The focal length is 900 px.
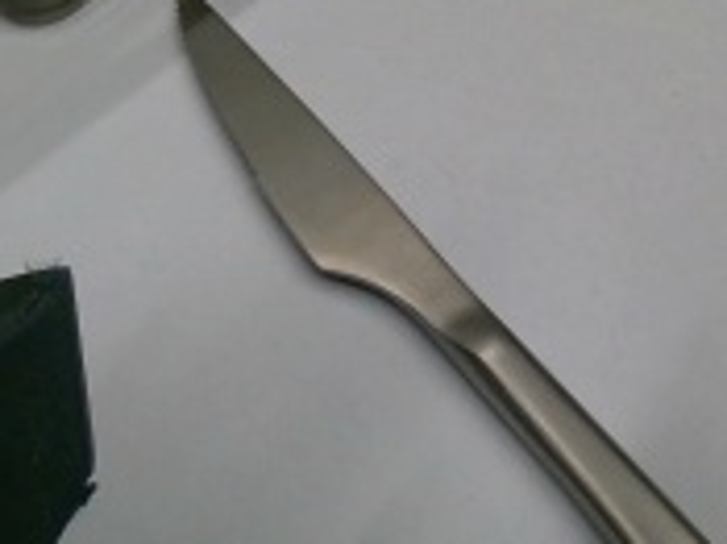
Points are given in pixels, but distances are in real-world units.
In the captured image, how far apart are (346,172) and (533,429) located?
0.221ft

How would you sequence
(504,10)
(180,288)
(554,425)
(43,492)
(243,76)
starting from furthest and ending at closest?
(504,10), (243,76), (180,288), (554,425), (43,492)

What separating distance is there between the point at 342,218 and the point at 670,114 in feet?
0.281

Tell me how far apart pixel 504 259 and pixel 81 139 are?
0.094 metres

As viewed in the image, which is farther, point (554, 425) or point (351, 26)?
point (351, 26)

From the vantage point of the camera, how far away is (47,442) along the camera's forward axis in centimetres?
8.4

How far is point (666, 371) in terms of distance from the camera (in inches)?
6.45

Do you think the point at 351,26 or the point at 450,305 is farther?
the point at 351,26

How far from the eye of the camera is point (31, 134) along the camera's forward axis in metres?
0.197

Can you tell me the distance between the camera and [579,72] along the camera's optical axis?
0.706 feet

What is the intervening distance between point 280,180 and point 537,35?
0.271 feet

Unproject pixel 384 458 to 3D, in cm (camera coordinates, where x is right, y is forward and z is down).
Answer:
(0.4, 15.3, 3.1)

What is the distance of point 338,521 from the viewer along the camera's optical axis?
147 millimetres

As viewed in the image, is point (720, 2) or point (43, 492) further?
point (720, 2)

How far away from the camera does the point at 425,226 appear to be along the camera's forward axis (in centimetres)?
18.4

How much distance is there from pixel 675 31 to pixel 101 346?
160mm

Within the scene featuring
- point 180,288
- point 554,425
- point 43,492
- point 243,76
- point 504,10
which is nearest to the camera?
point 43,492

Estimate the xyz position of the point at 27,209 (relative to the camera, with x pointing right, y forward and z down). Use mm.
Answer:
(-66, 185, -13)

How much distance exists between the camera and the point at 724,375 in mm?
164

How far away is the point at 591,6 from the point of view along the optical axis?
0.760ft

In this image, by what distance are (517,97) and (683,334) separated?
0.233 feet

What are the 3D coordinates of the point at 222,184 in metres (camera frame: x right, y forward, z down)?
(-0.029, 0.190, -0.018)

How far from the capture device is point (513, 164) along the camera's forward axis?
19.6 cm
